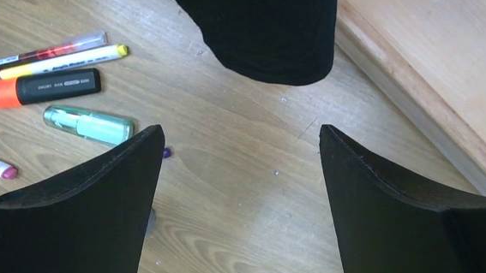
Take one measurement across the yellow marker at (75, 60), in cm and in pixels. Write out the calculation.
True size ≈ 12.6 cm
Edges: (0, 77), (127, 49)
Size in pixels = sqrt((127 - 0)^2 + (77 - 49)^2) = 130 px
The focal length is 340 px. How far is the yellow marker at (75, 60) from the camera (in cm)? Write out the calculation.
Depth = focal length * true size / size in pixels = 340 * 12.6 / 130 = 33.0 cm
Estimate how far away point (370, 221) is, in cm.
8.6
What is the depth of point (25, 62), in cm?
32.0
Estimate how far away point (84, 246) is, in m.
0.082
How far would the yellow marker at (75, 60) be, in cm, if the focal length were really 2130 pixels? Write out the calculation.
Depth = focal length * true size / size in pixels = 2130 * 12.6 / 130 = 206.4 cm
